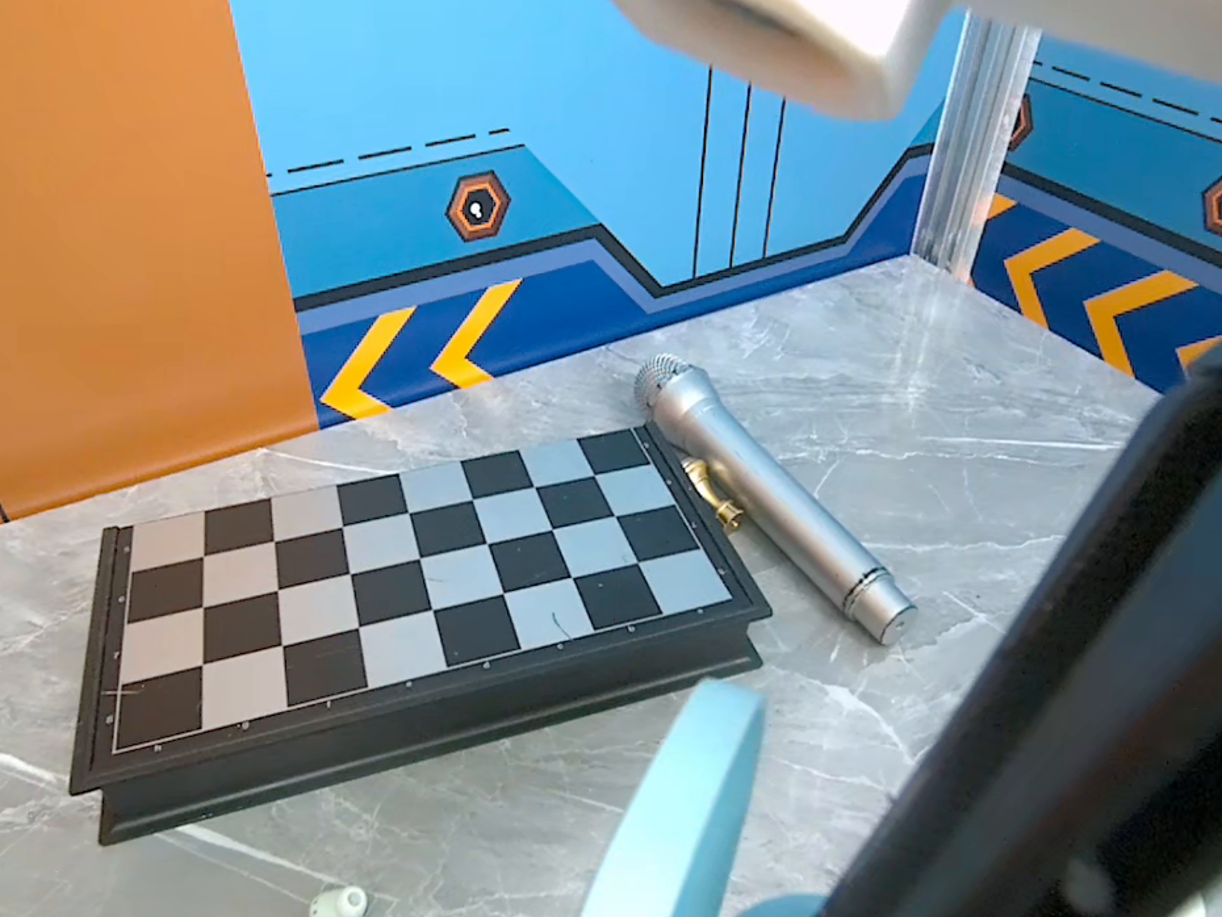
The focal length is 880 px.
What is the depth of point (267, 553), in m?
0.461
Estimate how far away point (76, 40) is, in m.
0.449
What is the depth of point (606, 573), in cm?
45.1
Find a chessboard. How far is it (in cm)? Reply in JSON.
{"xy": [329, 635], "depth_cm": 41.9}
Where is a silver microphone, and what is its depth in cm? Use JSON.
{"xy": [678, 400], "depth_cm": 56.2}
